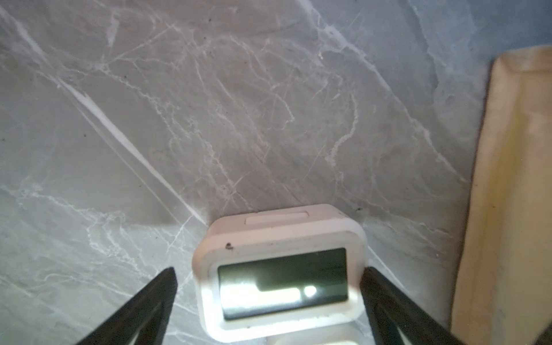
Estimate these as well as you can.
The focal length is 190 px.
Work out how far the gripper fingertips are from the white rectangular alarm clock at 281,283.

0.7 cm.

